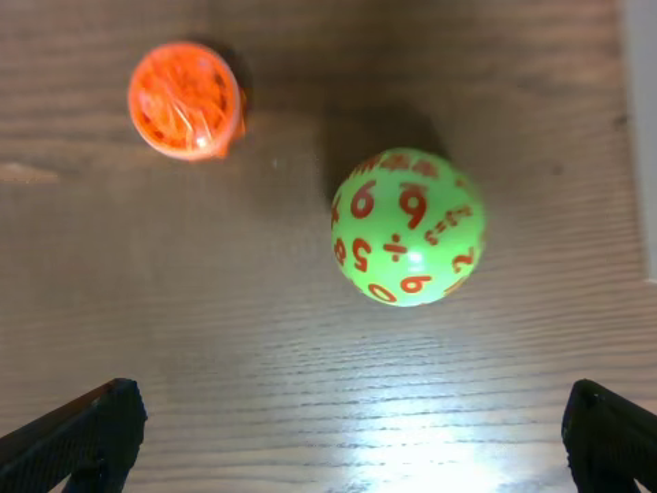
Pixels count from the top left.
> Give me the width of the orange disc, please.
[1] 3.2 cm
[2] 5.2 cm
[2]
> Give me the width of the ball located at 407,214, please.
[1] 6.0 cm
[2] 24.7 cm
[3] 12.2 cm
[1]
> how far away is the orange disc located at 185,93 from the ball located at 407,214
[1] 51.9 cm
[2] 19.5 cm
[3] 31.8 cm
[4] 11.9 cm
[4]
